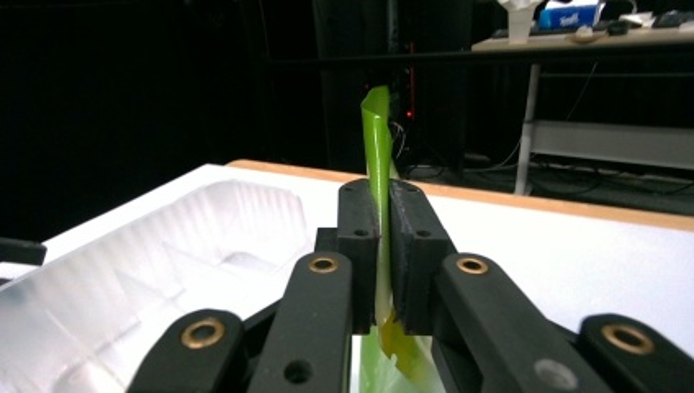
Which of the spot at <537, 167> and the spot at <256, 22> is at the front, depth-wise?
The spot at <256, 22>
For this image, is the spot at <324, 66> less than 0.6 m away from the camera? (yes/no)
No
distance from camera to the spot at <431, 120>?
About 1.86 m
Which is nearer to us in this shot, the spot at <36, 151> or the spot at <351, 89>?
The spot at <36, 151>
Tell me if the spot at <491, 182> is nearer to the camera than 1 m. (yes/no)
No
